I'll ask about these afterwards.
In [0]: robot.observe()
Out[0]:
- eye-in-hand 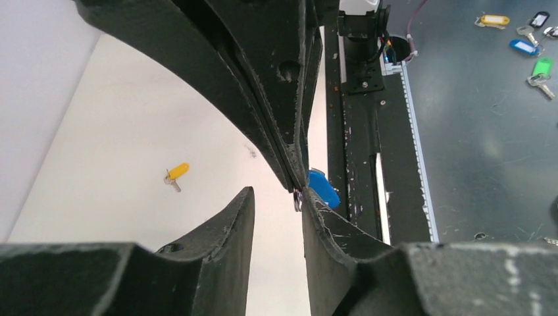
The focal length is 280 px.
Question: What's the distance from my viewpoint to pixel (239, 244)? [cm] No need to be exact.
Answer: 9 cm

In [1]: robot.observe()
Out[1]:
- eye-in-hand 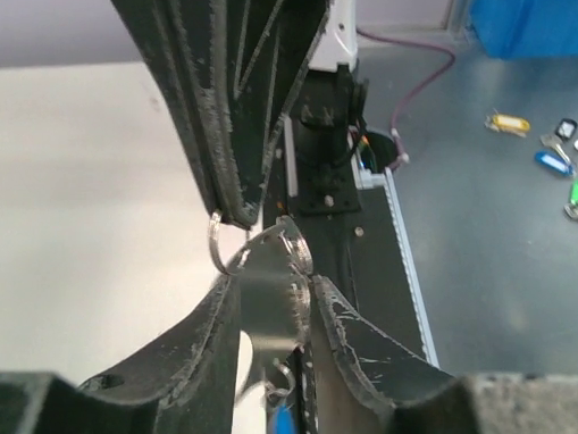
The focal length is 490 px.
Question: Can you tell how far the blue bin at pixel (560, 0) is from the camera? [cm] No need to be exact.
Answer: 69 cm

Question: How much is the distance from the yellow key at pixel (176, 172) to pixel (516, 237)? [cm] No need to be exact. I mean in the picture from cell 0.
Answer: 59 cm

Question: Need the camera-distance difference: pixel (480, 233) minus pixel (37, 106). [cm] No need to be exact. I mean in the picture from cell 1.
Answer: -17 cm

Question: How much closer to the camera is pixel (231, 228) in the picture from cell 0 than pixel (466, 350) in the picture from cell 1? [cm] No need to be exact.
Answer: 38 cm

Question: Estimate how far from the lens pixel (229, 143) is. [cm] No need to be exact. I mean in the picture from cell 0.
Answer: 59 cm

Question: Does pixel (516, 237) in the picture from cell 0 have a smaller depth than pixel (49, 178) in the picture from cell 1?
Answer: Yes

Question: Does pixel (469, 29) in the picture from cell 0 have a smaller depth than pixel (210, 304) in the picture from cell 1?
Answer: No

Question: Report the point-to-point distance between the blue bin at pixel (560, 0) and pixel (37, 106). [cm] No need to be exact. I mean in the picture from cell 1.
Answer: 77 cm

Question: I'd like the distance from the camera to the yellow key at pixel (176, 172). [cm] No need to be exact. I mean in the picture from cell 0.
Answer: 59 cm

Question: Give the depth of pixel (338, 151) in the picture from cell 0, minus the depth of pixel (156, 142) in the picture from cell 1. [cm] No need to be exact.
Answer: -14 cm

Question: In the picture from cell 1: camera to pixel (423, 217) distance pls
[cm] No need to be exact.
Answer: 57 cm

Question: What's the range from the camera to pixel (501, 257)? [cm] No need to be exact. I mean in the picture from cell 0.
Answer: 3 cm

